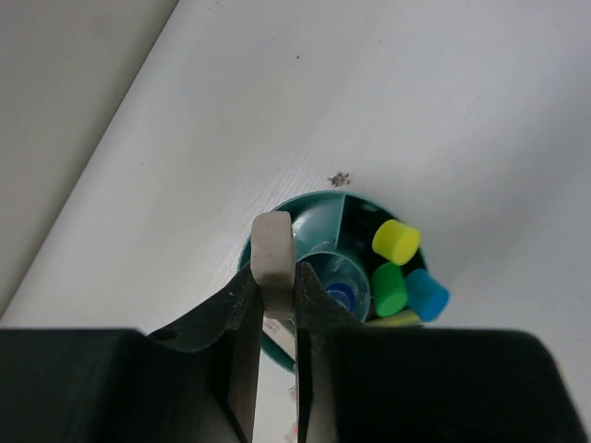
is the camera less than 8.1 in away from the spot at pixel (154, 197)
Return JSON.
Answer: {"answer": false}
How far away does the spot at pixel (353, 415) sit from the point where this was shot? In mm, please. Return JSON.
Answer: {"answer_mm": 30}
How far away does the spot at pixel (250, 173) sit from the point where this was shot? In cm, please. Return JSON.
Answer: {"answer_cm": 38.3}
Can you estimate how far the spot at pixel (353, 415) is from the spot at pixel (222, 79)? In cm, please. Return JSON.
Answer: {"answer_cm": 40.4}
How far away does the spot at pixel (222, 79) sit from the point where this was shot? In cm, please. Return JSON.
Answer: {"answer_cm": 38.6}
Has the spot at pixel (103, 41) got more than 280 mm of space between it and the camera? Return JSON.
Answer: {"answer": true}
